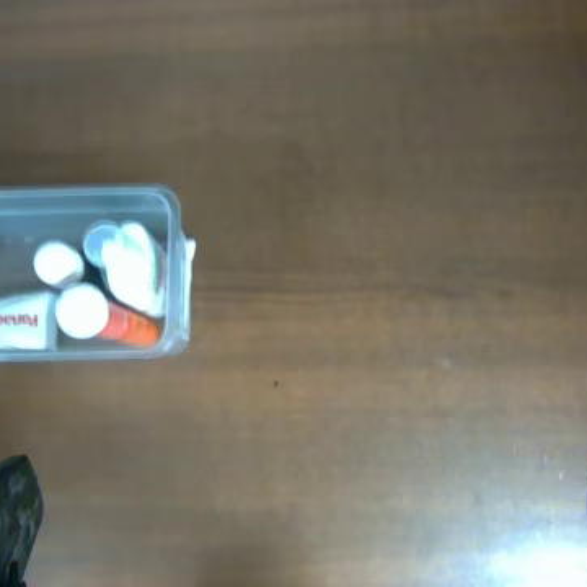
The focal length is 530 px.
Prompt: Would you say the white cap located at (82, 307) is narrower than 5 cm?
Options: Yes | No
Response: Yes

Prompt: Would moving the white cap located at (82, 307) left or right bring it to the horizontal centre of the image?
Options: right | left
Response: right

